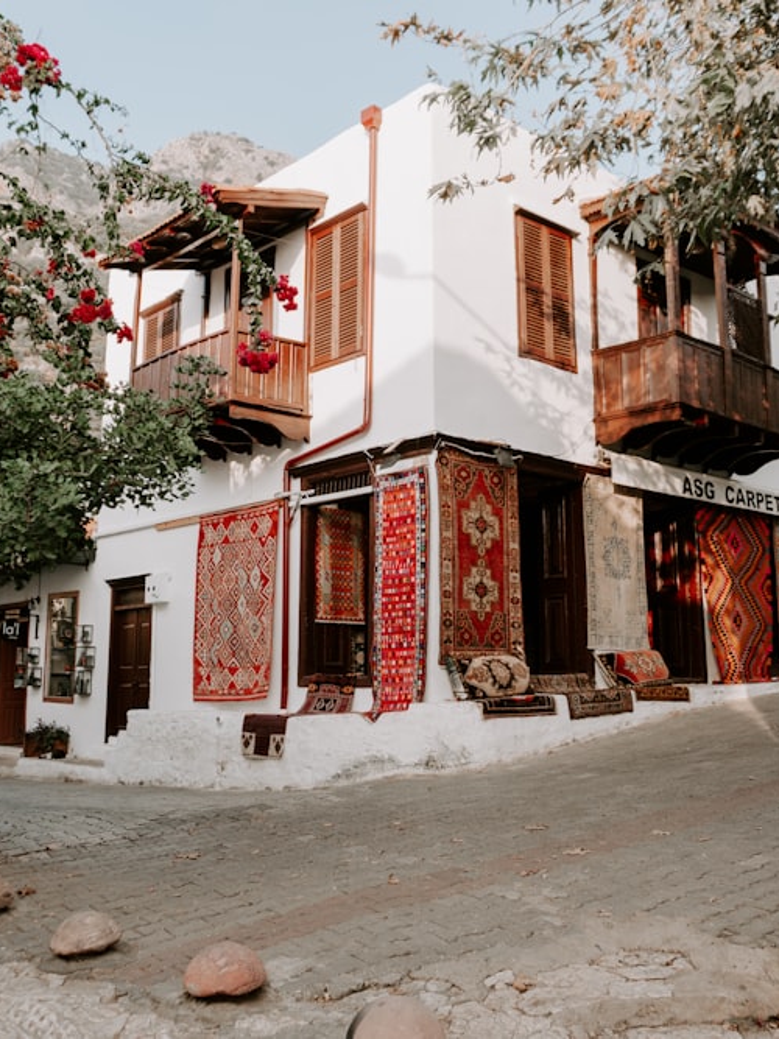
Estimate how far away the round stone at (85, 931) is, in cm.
456.2
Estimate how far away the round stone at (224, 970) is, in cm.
388.9
